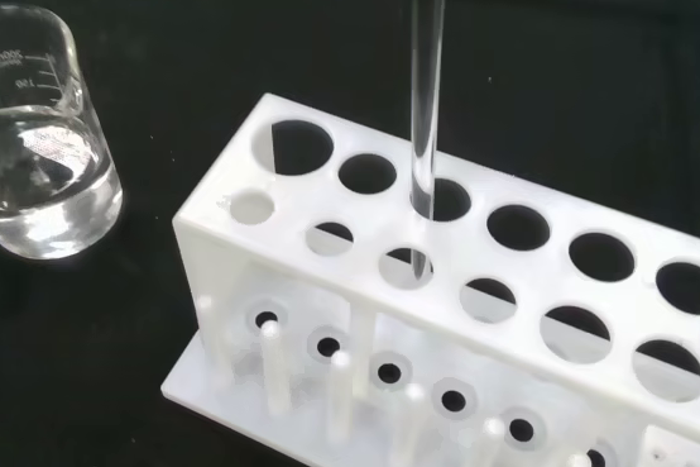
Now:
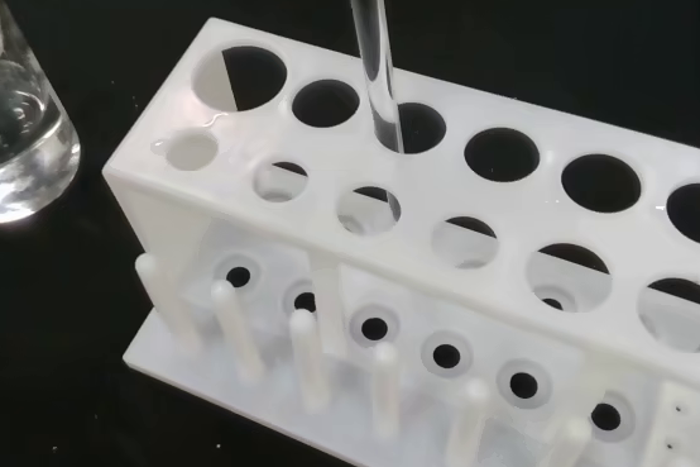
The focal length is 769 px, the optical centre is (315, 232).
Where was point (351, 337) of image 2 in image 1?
[370, 379]
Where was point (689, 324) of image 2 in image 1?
[665, 383]
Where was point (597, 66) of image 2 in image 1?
[585, 151]
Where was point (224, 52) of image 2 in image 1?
[274, 125]
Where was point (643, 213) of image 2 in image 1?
[637, 283]
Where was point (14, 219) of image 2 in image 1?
[58, 257]
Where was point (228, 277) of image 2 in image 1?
[256, 320]
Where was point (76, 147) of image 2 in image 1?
[118, 196]
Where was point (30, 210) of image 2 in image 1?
[74, 250]
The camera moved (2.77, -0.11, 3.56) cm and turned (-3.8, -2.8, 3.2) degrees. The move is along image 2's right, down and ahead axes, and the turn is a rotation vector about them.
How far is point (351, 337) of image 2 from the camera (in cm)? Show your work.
Match in image 1: (370, 379)
Lens distortion: small
Corrected for the turn = (370, 379) rotated by (3.8, 2.8, -3.2) degrees = (414, 323)
Parallax in x = 414 − 351 = 63 px
Pixels from centre = 414 − 315 = 99 px
Depth = (focal length × move right − pixels from centre × move ahead) ÷ parallax = (769 × 2.77 − 99 × 3.56) ÷ 63 = (2130.13 − 352.44) ÷ 63 = 1777.69 ÷ 63 = 28.2 cm
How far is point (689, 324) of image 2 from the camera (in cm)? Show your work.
Match in image 1: (665, 383)
Lens distortion: small
Corrected for the turn = (665, 383) rotated by (3.8, 2.8, -3.2) degrees = (714, 313)
Parallax in x = 714 − 689 = 25 px
Pixels from centre = 714 − 315 = 399 px
Depth = (focal length × move right − pixels from centre × move ahead) ÷ parallax = (769 × 2.77 − 399 × 3.56) ÷ 25 = (2130.13 − 1420.44) ÷ 25 = 709.69 ÷ 25 = 28.4 cm
